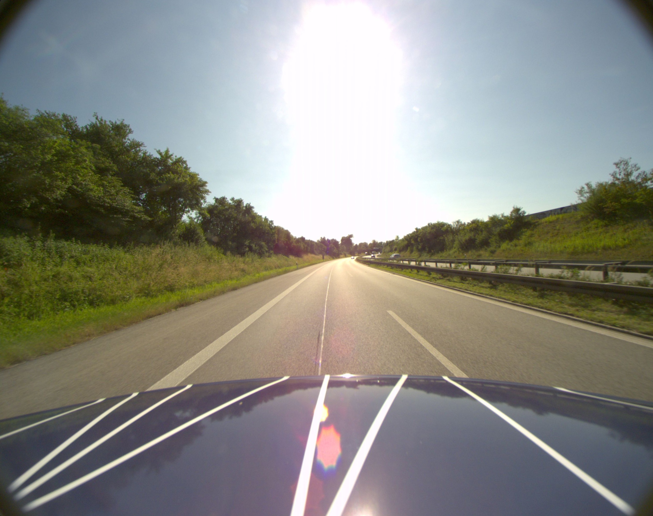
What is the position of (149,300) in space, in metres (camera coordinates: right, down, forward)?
(-7.96, 1.77, 10.22)

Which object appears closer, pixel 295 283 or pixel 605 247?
pixel 295 283

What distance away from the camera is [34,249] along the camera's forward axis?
28.9 ft

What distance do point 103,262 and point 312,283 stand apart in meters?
10.3

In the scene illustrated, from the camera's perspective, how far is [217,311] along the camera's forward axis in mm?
7465

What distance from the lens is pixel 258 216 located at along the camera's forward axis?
3706 cm

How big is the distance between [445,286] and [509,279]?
351 centimetres

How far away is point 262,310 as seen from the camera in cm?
753

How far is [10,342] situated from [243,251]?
79.8 ft

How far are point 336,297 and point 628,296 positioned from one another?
745 centimetres

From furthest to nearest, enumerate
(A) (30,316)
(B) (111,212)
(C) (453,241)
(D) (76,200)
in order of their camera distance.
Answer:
1. (C) (453,241)
2. (B) (111,212)
3. (D) (76,200)
4. (A) (30,316)

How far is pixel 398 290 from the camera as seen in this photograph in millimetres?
11085

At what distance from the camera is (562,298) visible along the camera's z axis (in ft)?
21.1

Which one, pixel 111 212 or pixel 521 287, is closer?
pixel 521 287

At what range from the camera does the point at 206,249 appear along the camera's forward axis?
20.4 metres

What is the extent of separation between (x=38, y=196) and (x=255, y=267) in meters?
16.8

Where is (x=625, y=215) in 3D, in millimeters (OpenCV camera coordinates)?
(27177, -4086, 20936)

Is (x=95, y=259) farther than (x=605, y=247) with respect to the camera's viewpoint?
No

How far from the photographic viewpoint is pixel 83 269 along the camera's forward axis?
9.22 meters

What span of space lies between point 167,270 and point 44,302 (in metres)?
6.69

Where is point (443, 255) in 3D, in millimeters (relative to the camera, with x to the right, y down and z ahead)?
(24315, -1100, 48222)

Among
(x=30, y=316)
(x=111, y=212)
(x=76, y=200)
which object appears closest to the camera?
(x=30, y=316)

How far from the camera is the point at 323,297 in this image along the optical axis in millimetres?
9705
